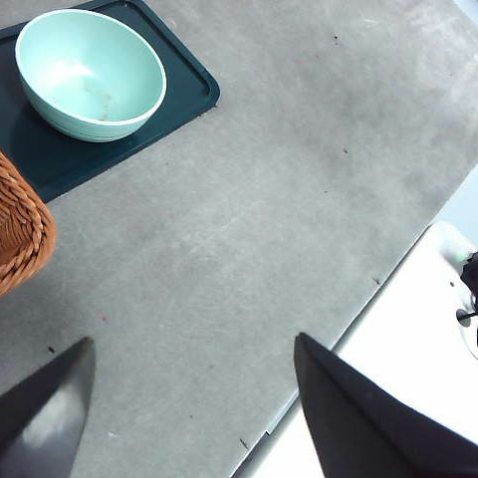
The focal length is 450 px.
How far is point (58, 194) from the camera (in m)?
0.372
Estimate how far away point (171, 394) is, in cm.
33.7
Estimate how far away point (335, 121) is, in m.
0.547
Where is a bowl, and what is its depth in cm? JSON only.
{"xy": [93, 77], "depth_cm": 43.0}
